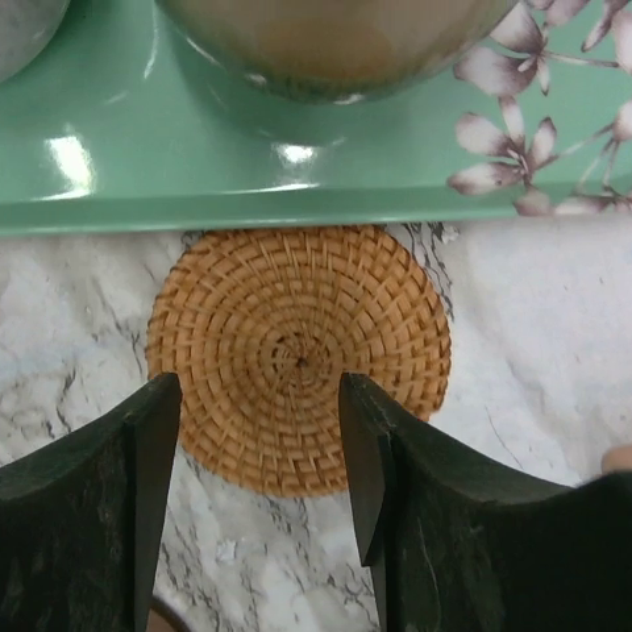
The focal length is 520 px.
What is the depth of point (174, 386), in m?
0.136
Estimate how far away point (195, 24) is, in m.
0.108
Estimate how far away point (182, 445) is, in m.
0.190
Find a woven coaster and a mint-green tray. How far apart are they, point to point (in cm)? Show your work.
Woven coaster: pixel (263, 315), depth ≈ 18.2 cm
Mint-green tray: pixel (120, 132), depth ≈ 17.1 cm
Gap in the image plane ≈ 7.7 cm
Depth gap = 18.2 − 17.1 = 1.1 cm
Distance = √(gap in the image plane² + depth gap²) = √(7.7² + 1.1²) = 7.8 cm
